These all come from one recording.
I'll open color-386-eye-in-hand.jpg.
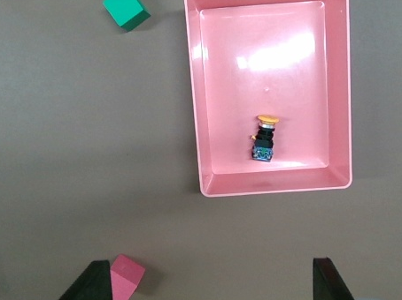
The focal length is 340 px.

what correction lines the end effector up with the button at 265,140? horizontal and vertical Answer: right 0.070 m, up 0.009 m
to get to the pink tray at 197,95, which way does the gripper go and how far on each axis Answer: left 0.045 m, up 0.085 m, forward 0.402 m
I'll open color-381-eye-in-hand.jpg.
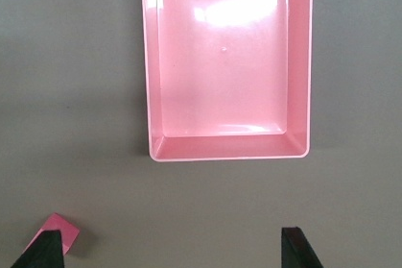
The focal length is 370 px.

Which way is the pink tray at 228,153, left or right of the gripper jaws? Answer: right
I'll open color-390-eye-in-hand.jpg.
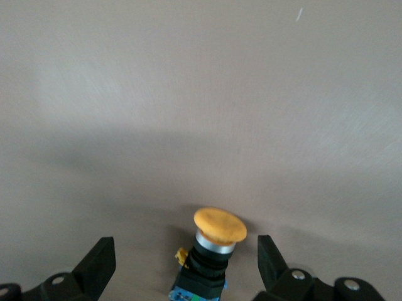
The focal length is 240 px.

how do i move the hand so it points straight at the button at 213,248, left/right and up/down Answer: right 0.019 m, down 0.007 m
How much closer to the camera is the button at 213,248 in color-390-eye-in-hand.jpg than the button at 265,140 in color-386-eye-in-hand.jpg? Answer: 0.435 m
